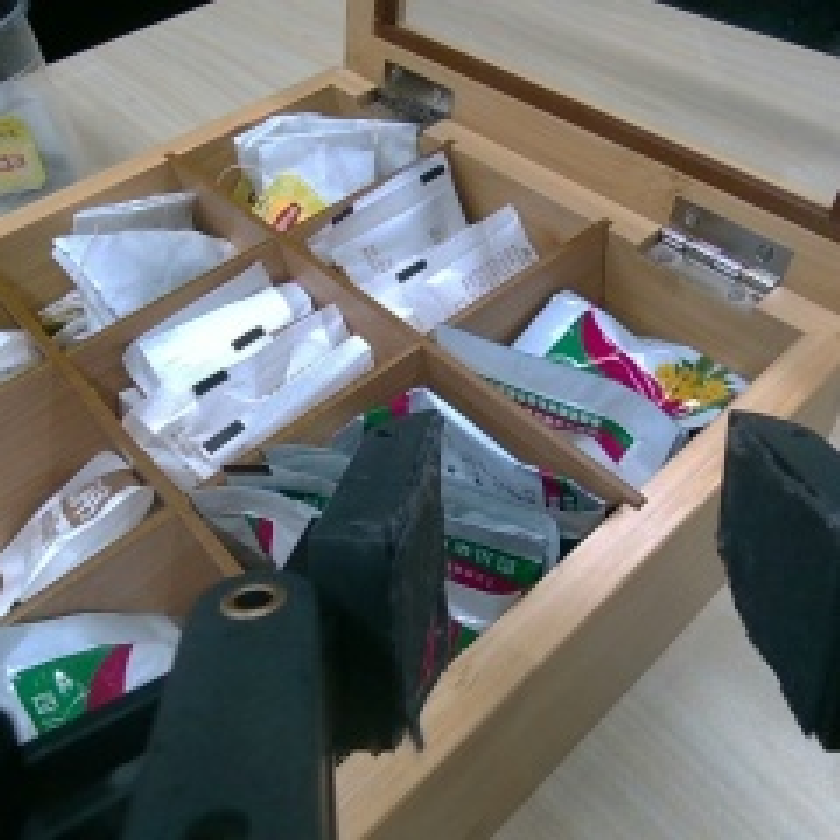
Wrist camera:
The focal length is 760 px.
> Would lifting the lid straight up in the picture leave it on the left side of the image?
no
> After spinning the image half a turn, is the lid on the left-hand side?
yes
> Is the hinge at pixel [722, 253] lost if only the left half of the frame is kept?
yes
